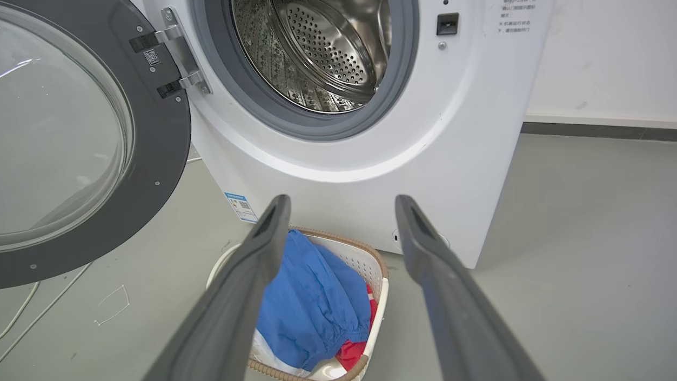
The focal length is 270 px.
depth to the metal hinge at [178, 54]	43.6 centimetres
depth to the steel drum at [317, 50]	73.7 centimetres
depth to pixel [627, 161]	73.4 centimetres
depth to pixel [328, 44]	72.2 centimetres
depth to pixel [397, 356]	49.2 centimetres
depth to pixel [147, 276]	72.2 centimetres
